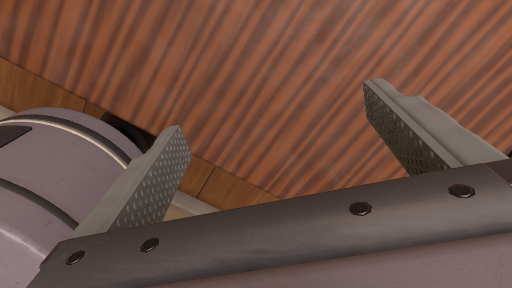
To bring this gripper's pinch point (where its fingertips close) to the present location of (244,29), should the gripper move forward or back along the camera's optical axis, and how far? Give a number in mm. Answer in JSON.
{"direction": "forward", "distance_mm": 250}

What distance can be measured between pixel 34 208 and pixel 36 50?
25.6cm

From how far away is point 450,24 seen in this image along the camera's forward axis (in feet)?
1.381

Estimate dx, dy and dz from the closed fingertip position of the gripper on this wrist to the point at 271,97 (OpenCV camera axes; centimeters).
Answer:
(1.5, -6.0, 29.4)

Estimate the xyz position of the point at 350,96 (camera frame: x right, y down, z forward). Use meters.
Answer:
(0.147, -0.074, 0.473)

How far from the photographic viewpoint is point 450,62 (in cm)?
44.4

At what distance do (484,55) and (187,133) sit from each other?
0.464m

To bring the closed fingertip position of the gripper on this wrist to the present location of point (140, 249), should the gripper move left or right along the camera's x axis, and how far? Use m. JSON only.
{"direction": "left", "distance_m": 0.037}

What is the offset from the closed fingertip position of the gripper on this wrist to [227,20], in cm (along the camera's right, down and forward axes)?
(-5.0, -16.1, 24.6)

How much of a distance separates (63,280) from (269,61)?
41.9 centimetres

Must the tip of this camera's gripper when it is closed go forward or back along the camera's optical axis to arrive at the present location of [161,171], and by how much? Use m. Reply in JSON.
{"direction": "back", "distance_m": 0.034}

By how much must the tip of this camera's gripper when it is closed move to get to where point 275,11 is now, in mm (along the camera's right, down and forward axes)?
(18, -171, 238)

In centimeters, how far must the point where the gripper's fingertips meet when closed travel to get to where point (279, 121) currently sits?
31.4

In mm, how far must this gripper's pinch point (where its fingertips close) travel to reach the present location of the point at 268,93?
299

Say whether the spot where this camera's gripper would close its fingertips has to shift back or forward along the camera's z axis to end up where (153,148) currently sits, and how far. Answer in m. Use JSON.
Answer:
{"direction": "back", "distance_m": 0.024}

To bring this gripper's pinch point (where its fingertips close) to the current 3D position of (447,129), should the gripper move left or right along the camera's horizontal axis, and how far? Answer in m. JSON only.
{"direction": "right", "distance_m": 0.057}

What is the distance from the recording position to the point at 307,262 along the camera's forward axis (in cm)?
6.0

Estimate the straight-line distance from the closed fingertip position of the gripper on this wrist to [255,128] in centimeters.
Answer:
32.0

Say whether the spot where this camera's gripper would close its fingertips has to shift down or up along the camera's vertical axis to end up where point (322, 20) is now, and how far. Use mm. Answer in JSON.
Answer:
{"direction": "up", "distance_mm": 159}

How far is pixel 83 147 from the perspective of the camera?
0.461 metres
